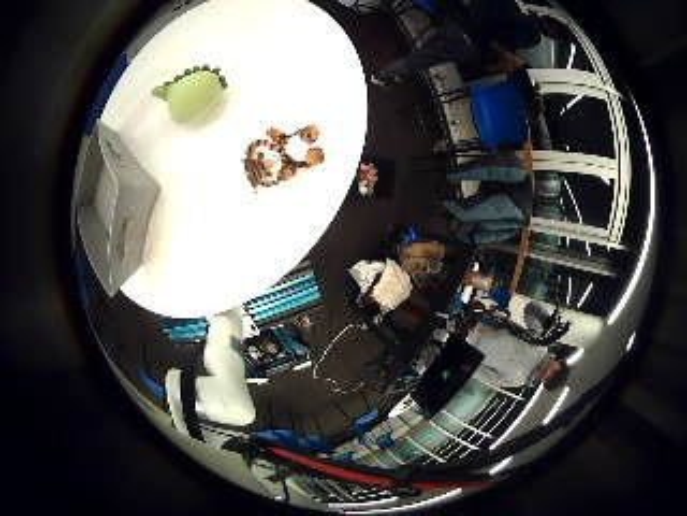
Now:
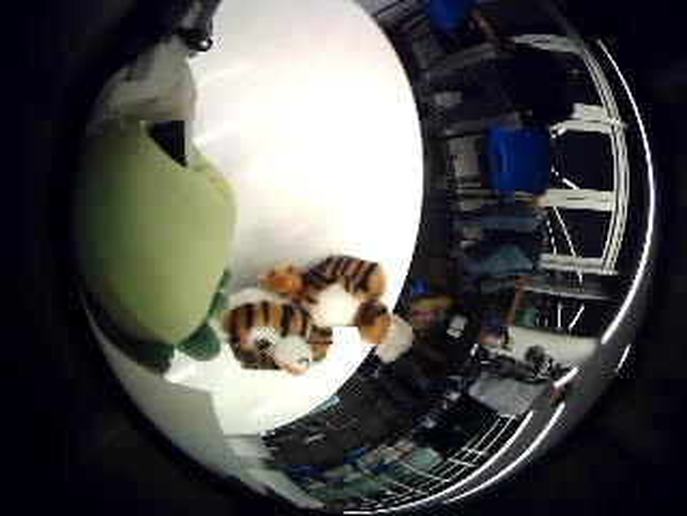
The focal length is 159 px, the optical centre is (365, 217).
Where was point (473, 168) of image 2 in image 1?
[472, 132]
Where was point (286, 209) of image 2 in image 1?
[280, 116]
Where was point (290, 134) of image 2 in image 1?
[282, 87]
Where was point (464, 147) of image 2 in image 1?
[462, 112]
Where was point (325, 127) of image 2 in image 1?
[299, 83]
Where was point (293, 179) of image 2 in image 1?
[283, 104]
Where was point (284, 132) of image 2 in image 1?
[279, 86]
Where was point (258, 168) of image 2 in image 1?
[268, 101]
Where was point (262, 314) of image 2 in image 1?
[263, 142]
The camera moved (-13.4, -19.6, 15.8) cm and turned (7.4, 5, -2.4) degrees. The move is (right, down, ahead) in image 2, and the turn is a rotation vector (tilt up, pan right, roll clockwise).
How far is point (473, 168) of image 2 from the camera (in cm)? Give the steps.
Same point in image 1: (472, 132)
Lens distortion: too large to triangulate
Estimated depth ~ 186.3 cm
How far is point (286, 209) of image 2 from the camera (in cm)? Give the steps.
Same point in image 1: (280, 116)
Lens distortion: too large to triangulate
Estimated depth ~ 15.7 cm
